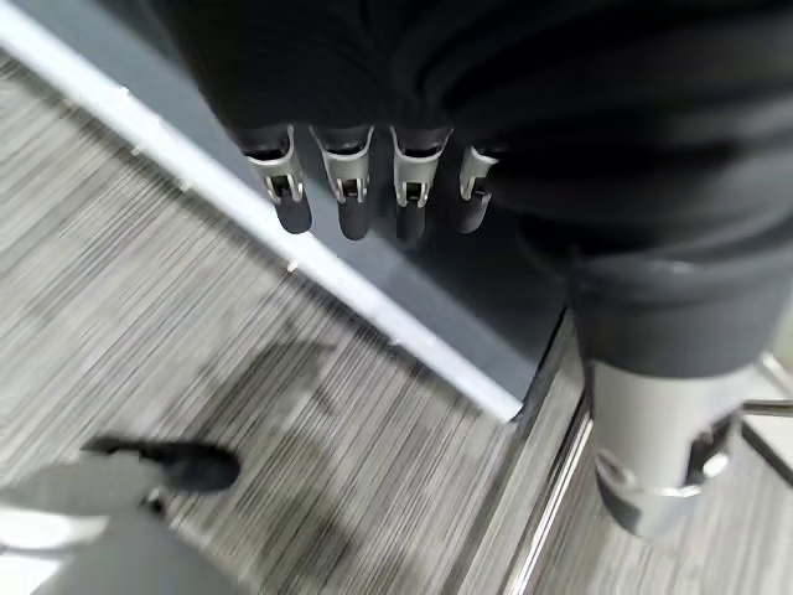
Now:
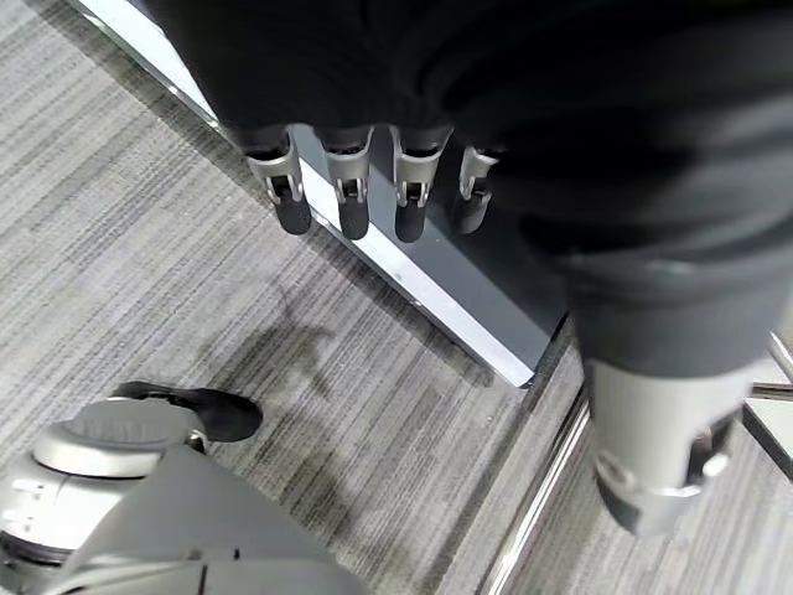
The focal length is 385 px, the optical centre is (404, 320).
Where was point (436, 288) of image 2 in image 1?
[416, 322]
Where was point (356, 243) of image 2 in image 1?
[329, 281]
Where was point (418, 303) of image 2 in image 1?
[399, 338]
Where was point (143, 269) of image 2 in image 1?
[111, 318]
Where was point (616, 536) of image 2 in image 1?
[623, 567]
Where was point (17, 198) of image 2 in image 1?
out of view
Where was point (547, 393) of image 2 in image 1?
[539, 421]
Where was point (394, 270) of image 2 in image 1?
[371, 307]
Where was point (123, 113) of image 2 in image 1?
[89, 160]
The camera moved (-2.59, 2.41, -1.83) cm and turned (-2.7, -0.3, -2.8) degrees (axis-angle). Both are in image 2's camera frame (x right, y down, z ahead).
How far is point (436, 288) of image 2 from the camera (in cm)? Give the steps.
Same point in image 1: (416, 322)
Lens distortion: small
Without the rotation = (416, 322) rotated by (2.7, 0.3, 2.8) degrees = (418, 304)
Disparity in x = 418 - 436 = -18 px
Pixels from centre = 418 - 404 = 14 px
Depth = (focal length * move right - pixels from centre * move ahead) / disparity = (385 * (-2.59) - 14 * (-1.83)) / (-18) = (-997.15 - (-25.62)) / (-18) = -971.53 / (-18) = 54.0 cm
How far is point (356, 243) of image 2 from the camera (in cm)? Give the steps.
Same point in image 1: (329, 281)
Lens distortion: small
Without the rotation = (329, 281) rotated by (2.7, 0.3, 2.8) degrees = (333, 259)
Disparity in x = 333 - 356 = -23 px
Pixels from centre = 333 - 404 = -71 px
Depth = (focal length * move right - pixels from centre * move ahead) / disparity = (385 * (-2.59) - (-71) * (-1.83)) / (-23) = (-997.15 - 129.93) / (-23) = -1127.08 / (-23) = 49.0 cm
